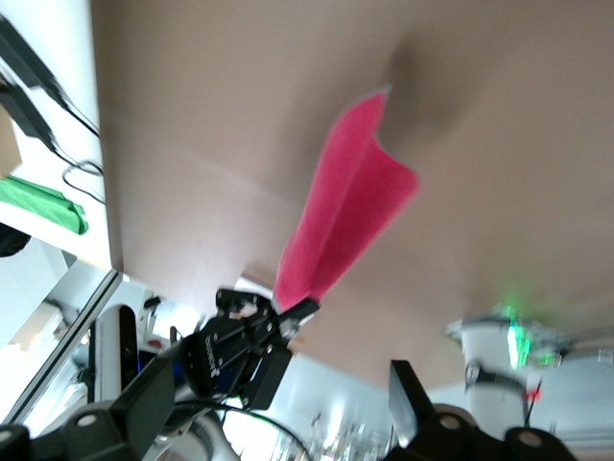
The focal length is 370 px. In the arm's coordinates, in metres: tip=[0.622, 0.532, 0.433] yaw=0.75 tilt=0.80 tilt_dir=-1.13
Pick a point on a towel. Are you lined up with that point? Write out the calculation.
Towel: at (345, 211)
Where the gripper would land if lowered vertically: (406, 13)
Gap right in the picture ≈ -0.020 m
Gap up in the picture ≈ -0.174 m
Picture right, in the arm's axes = (cos(yaw), sin(yaw)) = (cos(0.75), sin(0.75)) = (0.732, 0.682)
Picture up, in the arm's axes = (-sin(yaw), cos(yaw)) = (-0.682, 0.732)
Move = gap right × picture right + gap up × picture up = -0.020 × (0.732, 0.682) + (-0.174) × (-0.682, 0.732) = (0.104, -0.141) m
Target = tip + move = (0.622, 0.532) + (0.104, -0.141) = (0.726, 0.391) m
Length of the move = √(0.104² + (-0.141)²) = 0.175 m
Lined up (within 0.02 m)? 0.175 ≥ 0.02, so no
